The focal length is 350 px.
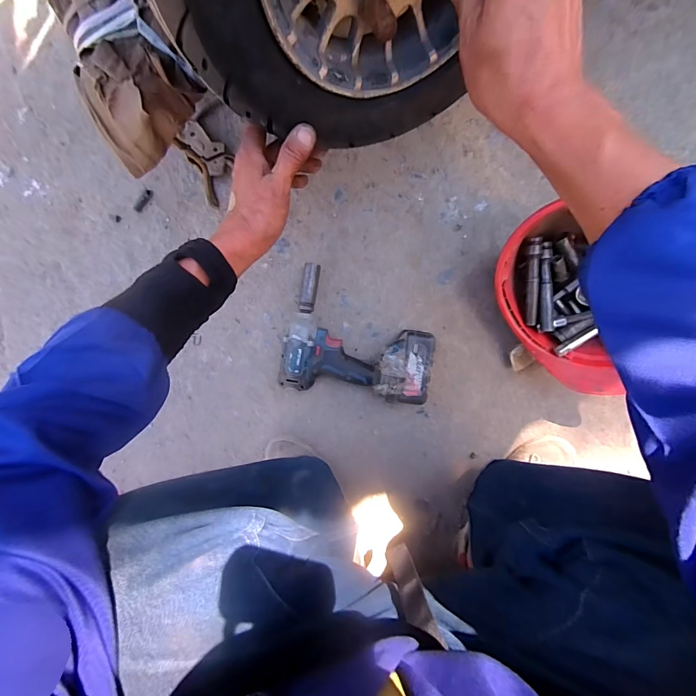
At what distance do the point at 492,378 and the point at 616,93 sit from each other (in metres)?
0.47

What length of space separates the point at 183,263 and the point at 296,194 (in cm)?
33.6

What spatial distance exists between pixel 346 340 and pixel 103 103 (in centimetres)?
42.2

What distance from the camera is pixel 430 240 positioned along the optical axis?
58.6 cm

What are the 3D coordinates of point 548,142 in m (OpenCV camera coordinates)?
(0.136, -0.140, 0.239)

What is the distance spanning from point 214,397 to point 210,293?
0.34 m

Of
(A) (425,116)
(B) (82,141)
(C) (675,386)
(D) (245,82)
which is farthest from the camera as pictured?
(B) (82,141)

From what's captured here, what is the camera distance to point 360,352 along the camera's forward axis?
610 millimetres

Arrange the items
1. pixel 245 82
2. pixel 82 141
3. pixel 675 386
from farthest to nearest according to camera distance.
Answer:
1. pixel 82 141
2. pixel 245 82
3. pixel 675 386

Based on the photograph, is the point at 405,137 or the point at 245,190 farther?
the point at 405,137

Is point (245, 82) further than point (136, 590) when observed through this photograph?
Yes

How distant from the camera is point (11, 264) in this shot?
640 millimetres

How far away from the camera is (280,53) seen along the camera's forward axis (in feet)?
0.89

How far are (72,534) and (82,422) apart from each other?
0.264 ft

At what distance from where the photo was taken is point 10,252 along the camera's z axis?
0.66m

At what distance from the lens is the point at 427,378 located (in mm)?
529

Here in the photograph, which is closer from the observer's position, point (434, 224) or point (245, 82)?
point (245, 82)

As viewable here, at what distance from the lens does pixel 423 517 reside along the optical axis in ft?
2.04

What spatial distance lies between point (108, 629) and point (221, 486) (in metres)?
0.16

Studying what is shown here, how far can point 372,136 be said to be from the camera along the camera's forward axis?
38.0 cm

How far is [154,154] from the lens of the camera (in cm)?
39.7

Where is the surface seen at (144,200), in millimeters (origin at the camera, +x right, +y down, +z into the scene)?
(-356, -257, 614)

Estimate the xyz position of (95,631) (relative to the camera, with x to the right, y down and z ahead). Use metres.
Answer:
(-0.138, 0.155, 0.192)
